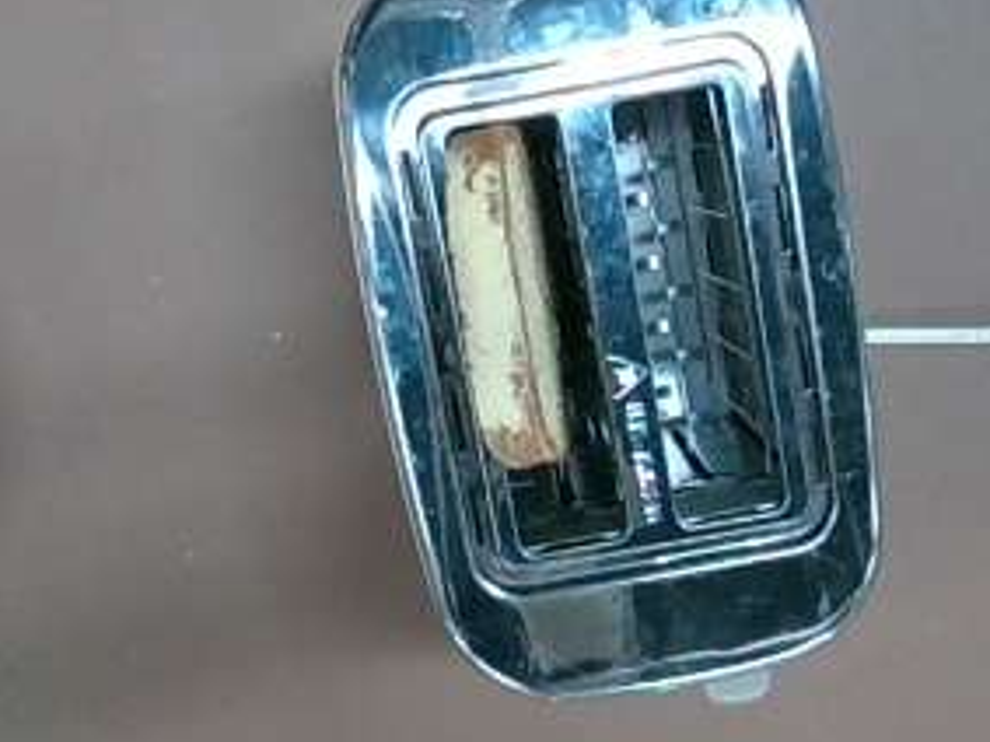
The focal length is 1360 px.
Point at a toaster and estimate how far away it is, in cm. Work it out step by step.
Position in the image: (582, 106)
Edges: (374, 350), (852, 277)
Apparent size = sqrt((852 - 374)^2 + (350 - 277)^2) = 484 px
Real size ≈ 15.3 cm
Distance from the camera = focal length * real size / apparent size = 1360 * 15.3 / 484 = 43.0 cm
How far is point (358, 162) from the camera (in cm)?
42.0
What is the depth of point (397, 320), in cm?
42.6
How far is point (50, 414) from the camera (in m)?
0.611
